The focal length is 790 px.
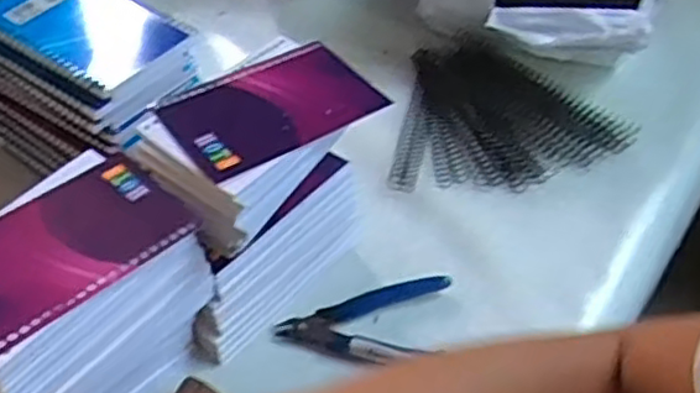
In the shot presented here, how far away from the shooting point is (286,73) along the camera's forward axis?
49.9 cm

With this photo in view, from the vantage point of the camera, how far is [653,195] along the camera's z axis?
626 millimetres

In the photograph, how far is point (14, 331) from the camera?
0.369m

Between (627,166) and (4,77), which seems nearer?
(4,77)

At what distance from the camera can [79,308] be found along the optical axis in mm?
385

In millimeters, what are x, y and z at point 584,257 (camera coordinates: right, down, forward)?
(165, 43, 576)

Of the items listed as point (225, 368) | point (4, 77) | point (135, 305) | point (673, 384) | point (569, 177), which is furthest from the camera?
point (569, 177)

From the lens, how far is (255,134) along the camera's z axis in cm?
45.6

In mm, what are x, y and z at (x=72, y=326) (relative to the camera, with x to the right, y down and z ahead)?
(-138, 65, 384)

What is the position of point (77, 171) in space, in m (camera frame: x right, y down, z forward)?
(-0.158, -0.015, 0.445)

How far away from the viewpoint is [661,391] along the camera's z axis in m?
0.371

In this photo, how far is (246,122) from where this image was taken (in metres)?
0.464

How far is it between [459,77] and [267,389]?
0.335 m

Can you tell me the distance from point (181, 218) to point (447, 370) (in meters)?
0.171

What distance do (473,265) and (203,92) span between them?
0.729 ft

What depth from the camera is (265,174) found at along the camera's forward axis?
1.440 feet

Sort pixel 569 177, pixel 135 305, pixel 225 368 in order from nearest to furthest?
pixel 135 305, pixel 225 368, pixel 569 177

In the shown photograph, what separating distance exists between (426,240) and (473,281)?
0.043 metres

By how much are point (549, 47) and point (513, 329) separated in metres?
0.251

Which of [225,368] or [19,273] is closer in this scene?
[19,273]

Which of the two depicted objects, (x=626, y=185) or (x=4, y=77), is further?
(x=626, y=185)

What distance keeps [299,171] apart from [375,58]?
27.8cm

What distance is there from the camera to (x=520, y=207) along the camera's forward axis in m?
0.599
